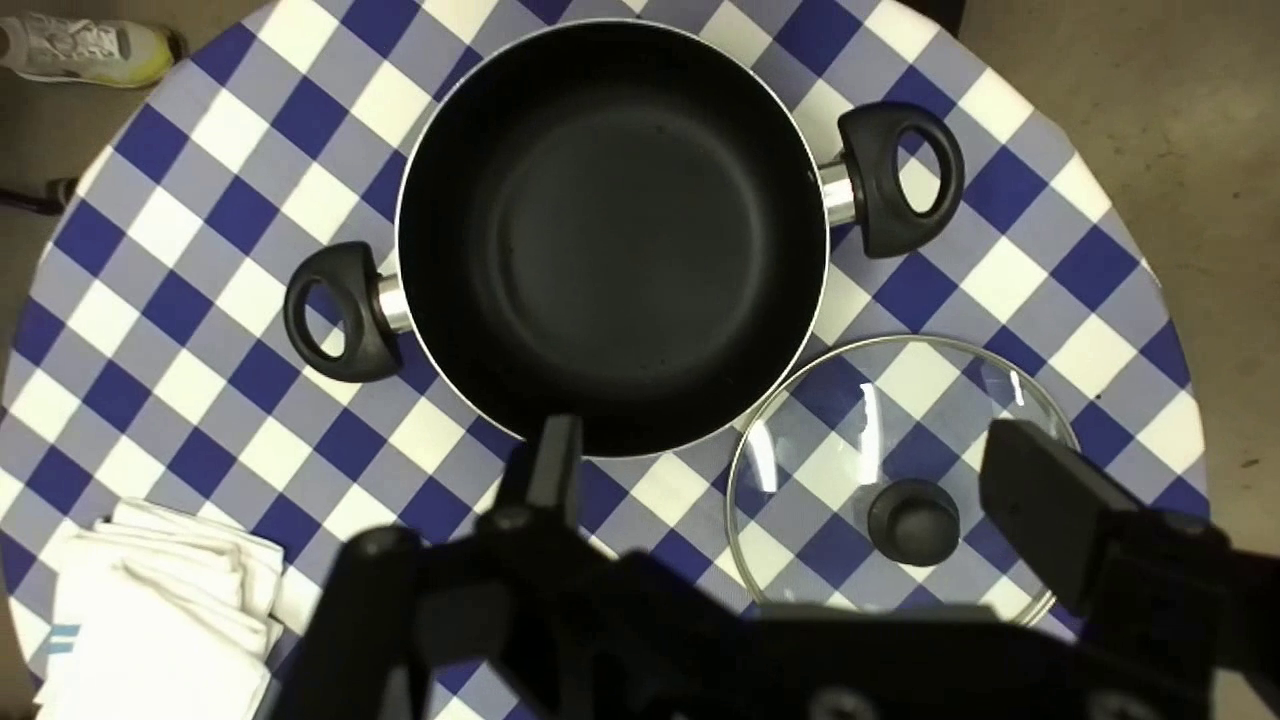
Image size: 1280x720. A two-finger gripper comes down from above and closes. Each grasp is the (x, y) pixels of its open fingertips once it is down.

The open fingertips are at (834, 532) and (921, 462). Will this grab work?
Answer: No

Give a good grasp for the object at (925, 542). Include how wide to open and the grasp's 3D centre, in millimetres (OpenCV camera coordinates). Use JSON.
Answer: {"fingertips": [[860, 548], [955, 479]], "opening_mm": 80, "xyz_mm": [184, 106, 505]}

